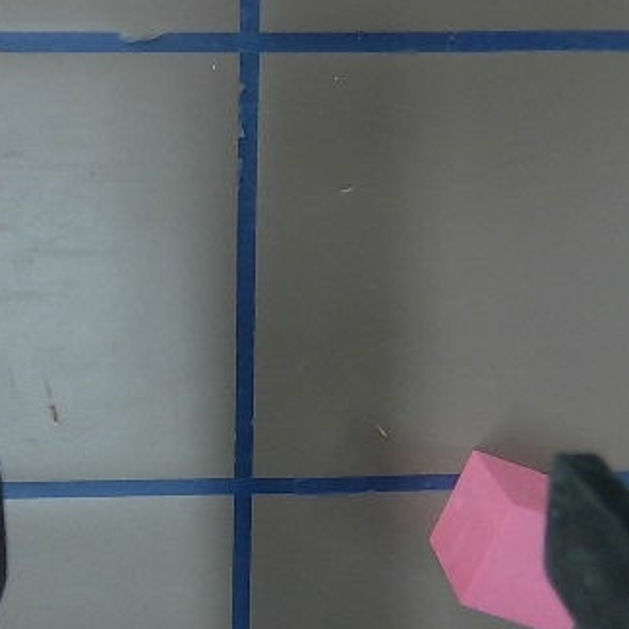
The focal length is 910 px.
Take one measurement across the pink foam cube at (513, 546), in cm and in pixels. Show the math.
Actual size ≈ 8.0 cm
Edges: (491, 612), (538, 473)
Size in the image = √((538 - 491)² + (612 - 473)²) = 147 px
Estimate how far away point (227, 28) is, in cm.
44.3
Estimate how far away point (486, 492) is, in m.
0.466
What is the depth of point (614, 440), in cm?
49.9
